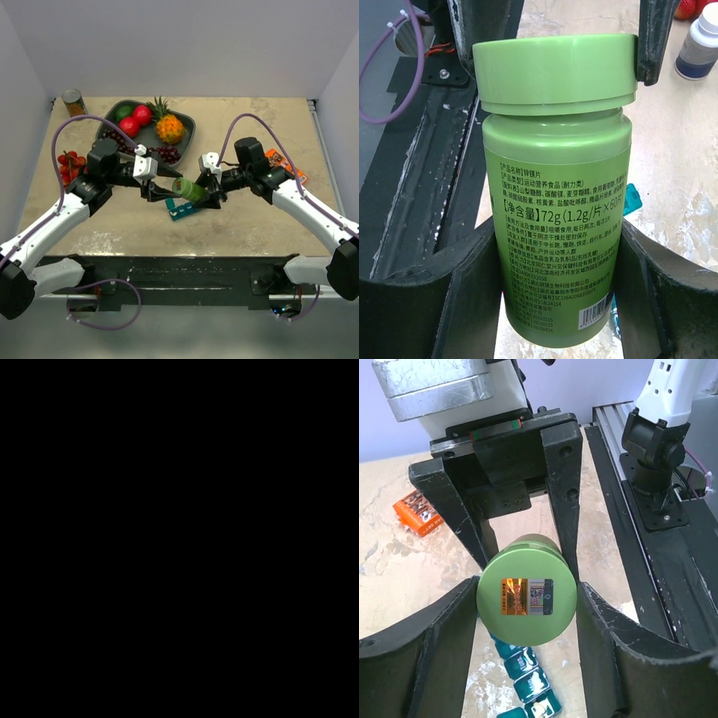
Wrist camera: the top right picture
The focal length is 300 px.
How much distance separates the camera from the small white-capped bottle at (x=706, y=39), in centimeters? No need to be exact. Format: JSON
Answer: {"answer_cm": 34}
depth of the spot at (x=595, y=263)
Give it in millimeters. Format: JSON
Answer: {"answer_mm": 100}
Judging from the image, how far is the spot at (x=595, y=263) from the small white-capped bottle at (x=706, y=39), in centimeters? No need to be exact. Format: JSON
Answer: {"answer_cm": 36}
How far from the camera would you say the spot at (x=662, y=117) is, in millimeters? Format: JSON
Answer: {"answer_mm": 383}
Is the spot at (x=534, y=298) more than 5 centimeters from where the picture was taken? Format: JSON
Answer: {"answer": true}
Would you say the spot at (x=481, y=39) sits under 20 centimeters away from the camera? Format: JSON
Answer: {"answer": true}
